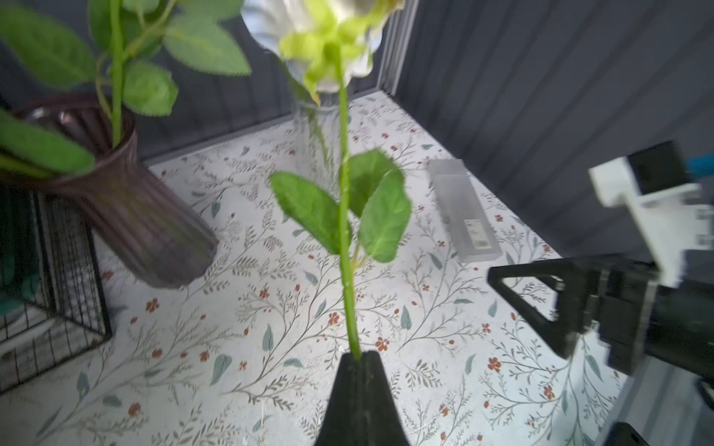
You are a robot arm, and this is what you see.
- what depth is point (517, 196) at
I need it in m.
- approx. 0.534 meters
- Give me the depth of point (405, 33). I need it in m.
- approx. 0.580 meters
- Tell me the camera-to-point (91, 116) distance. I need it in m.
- approx. 0.224 meters
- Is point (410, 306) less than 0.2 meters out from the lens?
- no
